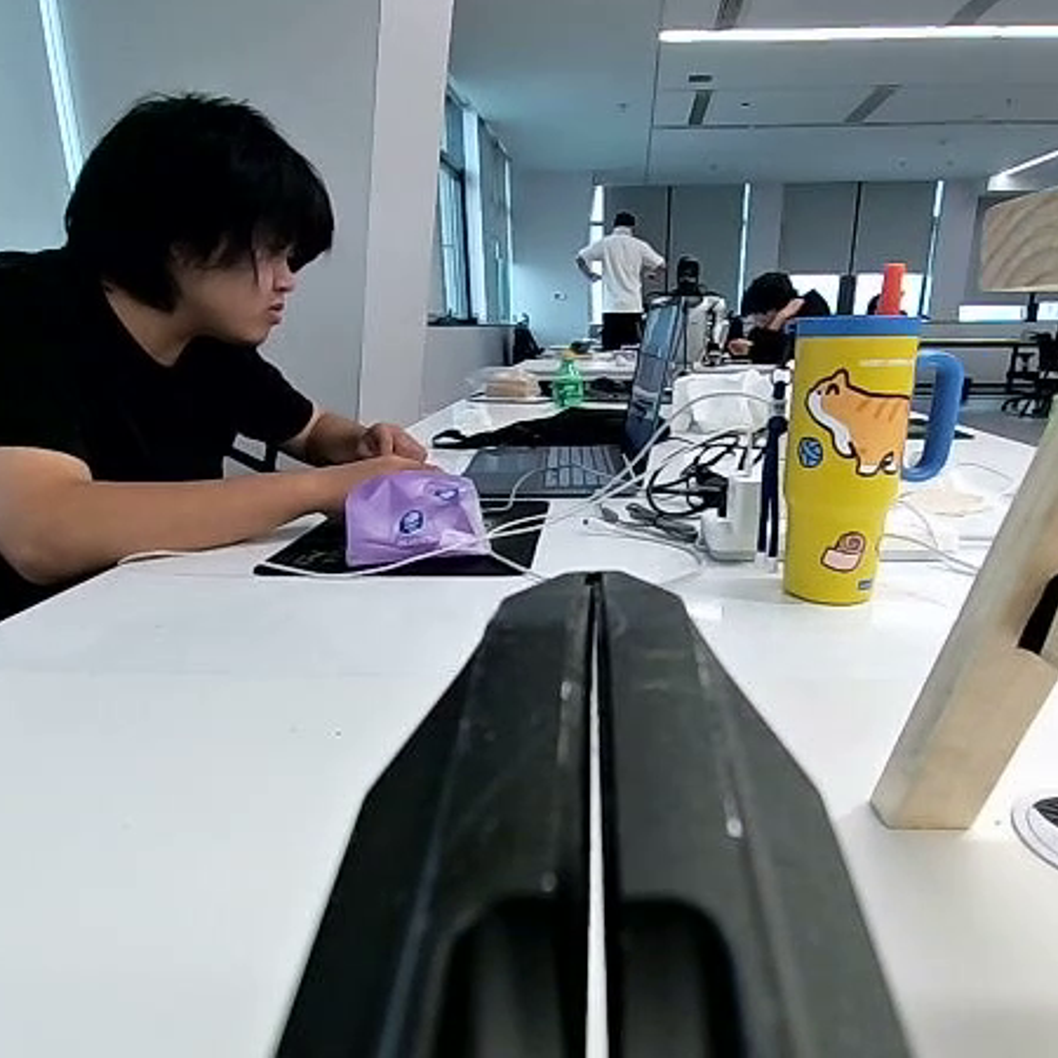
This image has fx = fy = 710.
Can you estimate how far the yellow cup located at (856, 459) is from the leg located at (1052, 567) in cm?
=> 29.5
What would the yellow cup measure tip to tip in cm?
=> 20.5
